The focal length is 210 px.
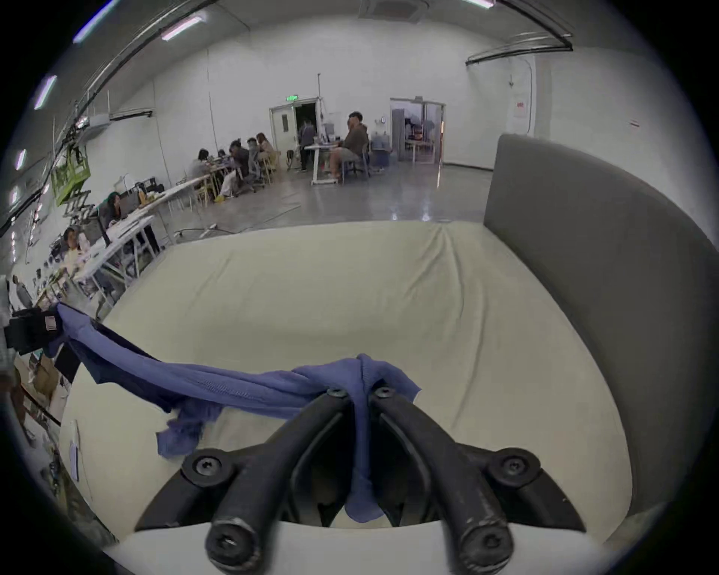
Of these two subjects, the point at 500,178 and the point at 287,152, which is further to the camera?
the point at 287,152

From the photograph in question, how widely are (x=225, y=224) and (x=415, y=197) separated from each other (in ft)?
9.178

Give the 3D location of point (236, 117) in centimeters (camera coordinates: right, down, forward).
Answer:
(-366.8, -507.1, 428.9)

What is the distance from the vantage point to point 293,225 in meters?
2.239

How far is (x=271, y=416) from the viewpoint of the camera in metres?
0.342

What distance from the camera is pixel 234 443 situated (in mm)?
295

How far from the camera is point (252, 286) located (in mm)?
660

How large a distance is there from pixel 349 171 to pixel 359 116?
1.215m

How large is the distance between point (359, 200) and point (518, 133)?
640.8 centimetres

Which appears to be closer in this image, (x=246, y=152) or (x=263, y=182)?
(x=246, y=152)

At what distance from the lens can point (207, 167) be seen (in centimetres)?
312.1

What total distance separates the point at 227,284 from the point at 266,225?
6.266 ft

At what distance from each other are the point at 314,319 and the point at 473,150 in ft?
25.208

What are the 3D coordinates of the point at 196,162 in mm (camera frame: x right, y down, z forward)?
(-3220, -2482, 2908)

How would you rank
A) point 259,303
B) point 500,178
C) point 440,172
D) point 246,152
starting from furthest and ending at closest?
point 440,172 > point 246,152 > point 500,178 > point 259,303

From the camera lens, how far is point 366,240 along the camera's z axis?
0.859 meters

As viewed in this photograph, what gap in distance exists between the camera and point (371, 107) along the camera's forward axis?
15.169ft

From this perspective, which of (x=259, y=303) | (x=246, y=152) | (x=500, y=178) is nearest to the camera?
(x=259, y=303)

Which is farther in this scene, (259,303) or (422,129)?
(422,129)

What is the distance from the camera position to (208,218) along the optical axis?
9.563 ft

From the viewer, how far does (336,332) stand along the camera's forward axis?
1.672 ft

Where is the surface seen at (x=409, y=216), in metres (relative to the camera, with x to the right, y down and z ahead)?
(0.602, -0.852, 2.403)

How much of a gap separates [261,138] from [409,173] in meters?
3.703
